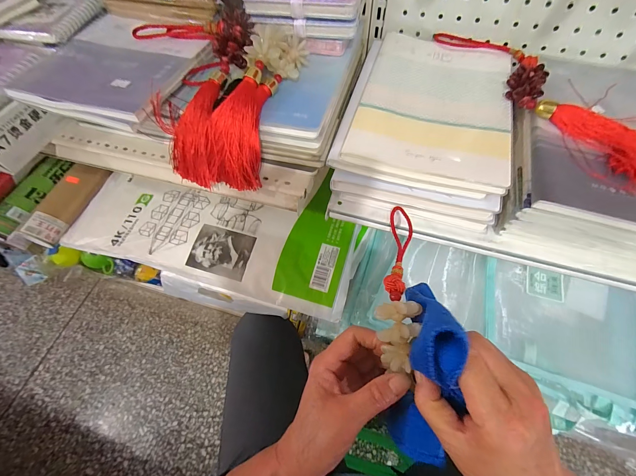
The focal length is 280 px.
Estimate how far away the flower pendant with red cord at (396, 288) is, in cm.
27.4
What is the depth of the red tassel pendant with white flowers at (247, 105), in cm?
34.0
